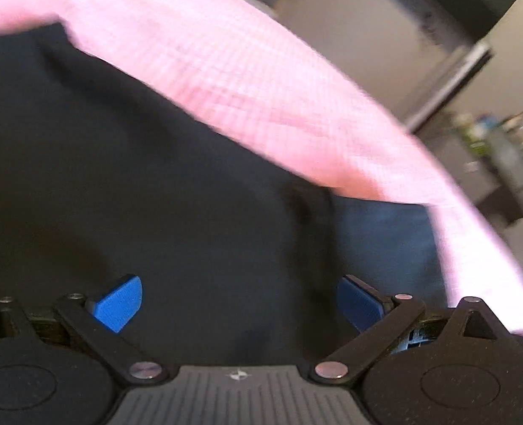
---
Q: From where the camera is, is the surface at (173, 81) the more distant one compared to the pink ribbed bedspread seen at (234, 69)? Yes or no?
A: No.
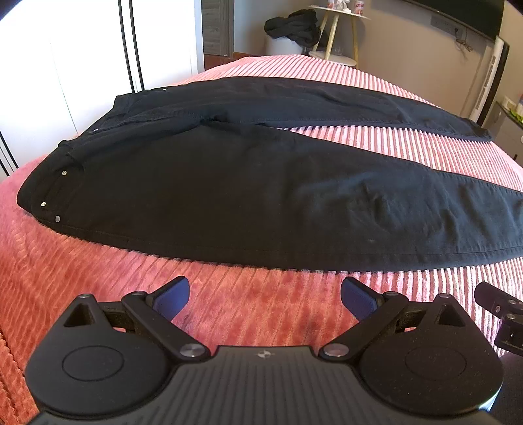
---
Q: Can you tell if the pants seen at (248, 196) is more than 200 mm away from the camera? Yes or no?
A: Yes.
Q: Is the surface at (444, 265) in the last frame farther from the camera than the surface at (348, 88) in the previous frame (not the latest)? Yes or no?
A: No.
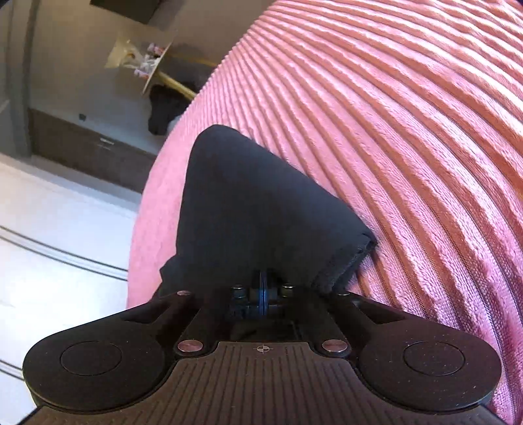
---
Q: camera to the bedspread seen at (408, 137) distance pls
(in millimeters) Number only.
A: 108
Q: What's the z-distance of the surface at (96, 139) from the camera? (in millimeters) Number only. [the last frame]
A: 2563
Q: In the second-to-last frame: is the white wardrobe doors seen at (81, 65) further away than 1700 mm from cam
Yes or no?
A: No.
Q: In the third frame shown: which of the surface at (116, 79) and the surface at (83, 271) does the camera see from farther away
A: surface at (116, 79)
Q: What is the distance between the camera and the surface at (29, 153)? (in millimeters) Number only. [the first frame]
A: 142
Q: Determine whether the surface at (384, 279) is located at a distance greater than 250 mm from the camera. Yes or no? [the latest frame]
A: No.
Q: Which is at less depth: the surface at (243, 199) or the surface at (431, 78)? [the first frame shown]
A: surface at (243, 199)
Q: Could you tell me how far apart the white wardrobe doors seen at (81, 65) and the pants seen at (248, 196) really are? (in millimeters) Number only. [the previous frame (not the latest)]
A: 1318
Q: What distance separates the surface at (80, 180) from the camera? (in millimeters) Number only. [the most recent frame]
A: 2893
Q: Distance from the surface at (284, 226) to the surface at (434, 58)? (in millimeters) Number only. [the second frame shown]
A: 2194
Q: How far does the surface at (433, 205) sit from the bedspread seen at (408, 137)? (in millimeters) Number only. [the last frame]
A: 40
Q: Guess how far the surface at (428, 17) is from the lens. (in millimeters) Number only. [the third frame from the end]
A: 1522
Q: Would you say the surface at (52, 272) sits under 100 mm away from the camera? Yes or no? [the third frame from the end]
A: No.
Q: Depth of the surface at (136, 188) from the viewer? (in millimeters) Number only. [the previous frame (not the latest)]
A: 281
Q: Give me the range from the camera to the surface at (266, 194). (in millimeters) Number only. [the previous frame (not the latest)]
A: 283
